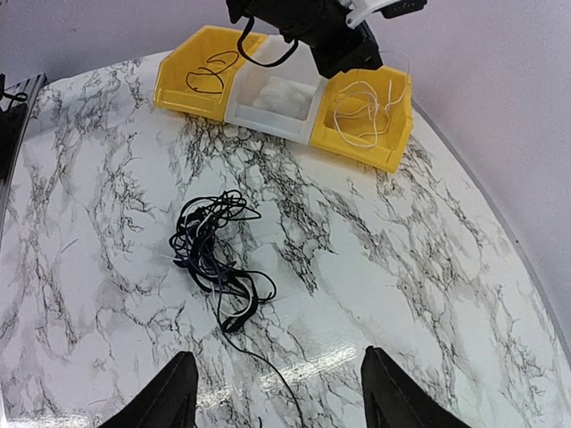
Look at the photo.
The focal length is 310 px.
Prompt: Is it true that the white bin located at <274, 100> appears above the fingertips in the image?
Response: Yes.

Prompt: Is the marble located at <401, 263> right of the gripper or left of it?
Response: Confirmed: right.

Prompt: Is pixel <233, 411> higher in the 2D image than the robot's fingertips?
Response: No.

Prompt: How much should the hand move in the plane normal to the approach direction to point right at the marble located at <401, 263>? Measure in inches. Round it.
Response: It's 6 in right and 5 in down in the gripper's frame.

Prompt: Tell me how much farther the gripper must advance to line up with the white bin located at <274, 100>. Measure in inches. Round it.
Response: Still 17 in.

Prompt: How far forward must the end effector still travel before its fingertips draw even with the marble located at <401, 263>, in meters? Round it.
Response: Something like 0.22 m.

